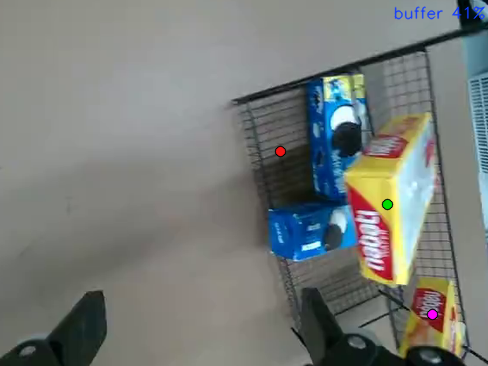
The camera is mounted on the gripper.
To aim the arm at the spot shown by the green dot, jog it 12.3 centimeters to the right and 2.5 centimeters up.
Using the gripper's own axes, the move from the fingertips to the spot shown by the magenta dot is 23.5 centimeters to the right, 12.1 centimeters down and 19.5 centimeters forward.
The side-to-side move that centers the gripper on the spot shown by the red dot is 9.2 centimeters to the right.
